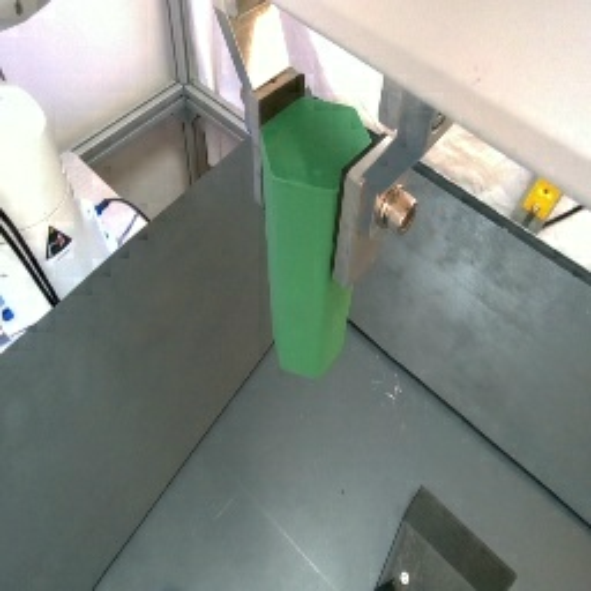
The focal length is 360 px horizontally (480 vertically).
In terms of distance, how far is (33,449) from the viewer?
1.161 ft

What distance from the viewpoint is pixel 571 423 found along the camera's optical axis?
0.470 m

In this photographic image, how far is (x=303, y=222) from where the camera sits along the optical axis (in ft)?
0.411

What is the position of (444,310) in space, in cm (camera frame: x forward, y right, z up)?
(52.6, 22.8, -1.4)

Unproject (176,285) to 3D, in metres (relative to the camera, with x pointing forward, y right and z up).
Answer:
(0.451, -0.140, 0.012)

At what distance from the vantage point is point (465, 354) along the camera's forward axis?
1.694 ft

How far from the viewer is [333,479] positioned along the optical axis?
47.3 centimetres

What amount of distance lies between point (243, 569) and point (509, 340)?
41.3cm

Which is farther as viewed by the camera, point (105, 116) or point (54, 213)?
point (105, 116)

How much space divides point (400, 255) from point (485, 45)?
0.506 m

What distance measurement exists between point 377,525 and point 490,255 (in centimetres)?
31.4

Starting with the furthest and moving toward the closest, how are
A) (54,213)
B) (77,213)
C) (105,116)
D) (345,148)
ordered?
(105,116), (77,213), (54,213), (345,148)

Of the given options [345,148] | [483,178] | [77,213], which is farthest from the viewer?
[483,178]

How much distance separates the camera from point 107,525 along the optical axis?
1.315 ft

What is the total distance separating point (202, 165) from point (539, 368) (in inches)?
35.55

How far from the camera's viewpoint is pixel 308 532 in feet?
1.448

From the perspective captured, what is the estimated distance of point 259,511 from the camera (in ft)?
1.471

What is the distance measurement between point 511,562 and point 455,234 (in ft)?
1.066

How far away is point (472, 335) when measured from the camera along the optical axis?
51.3 cm

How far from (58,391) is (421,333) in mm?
468

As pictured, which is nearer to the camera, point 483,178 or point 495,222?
point 495,222

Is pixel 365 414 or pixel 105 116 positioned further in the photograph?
pixel 105 116

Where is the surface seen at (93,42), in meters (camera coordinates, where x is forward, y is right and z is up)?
(0.719, -0.392, 0.385)
